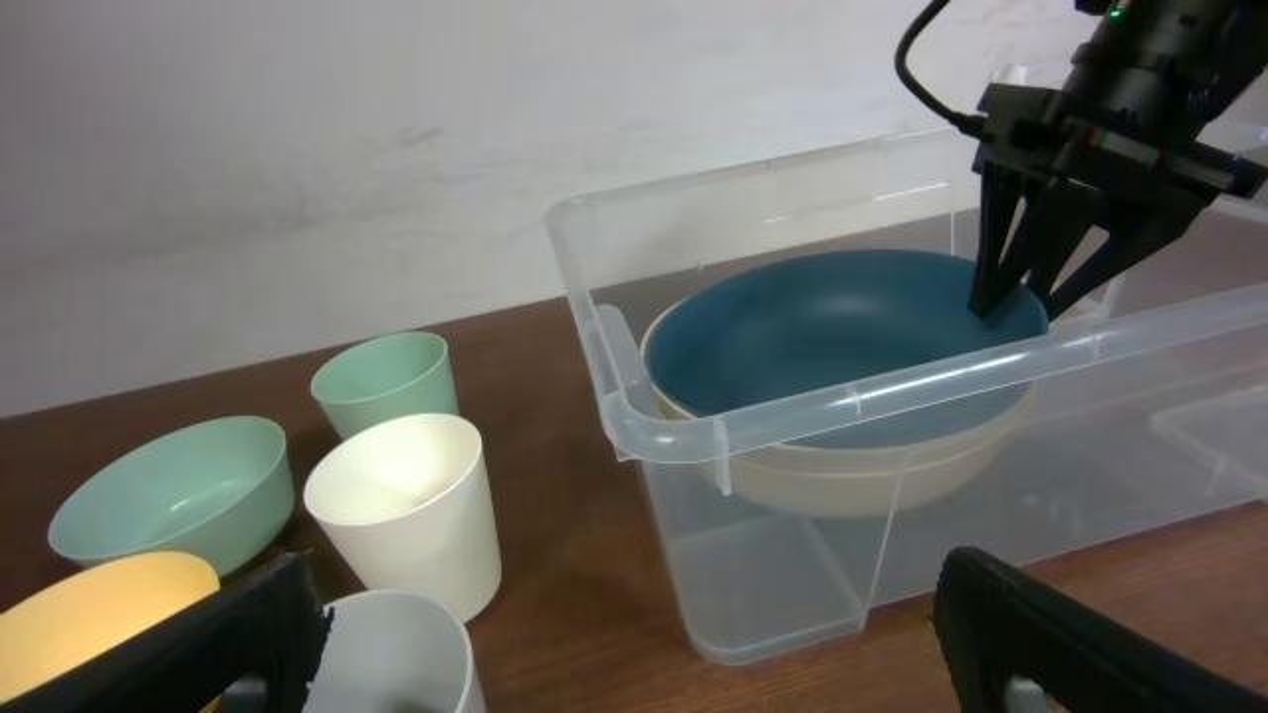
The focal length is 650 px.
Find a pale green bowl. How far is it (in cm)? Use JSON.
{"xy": [195, 496], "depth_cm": 41.5}
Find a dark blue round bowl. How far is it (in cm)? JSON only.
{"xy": [835, 317], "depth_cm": 42.5}
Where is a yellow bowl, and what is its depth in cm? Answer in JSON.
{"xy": [104, 605], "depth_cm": 30.2}
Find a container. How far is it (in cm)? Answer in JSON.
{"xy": [1120, 462], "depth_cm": 25.9}
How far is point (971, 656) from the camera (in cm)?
8.7
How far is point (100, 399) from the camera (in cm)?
58.1
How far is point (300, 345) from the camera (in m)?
0.602
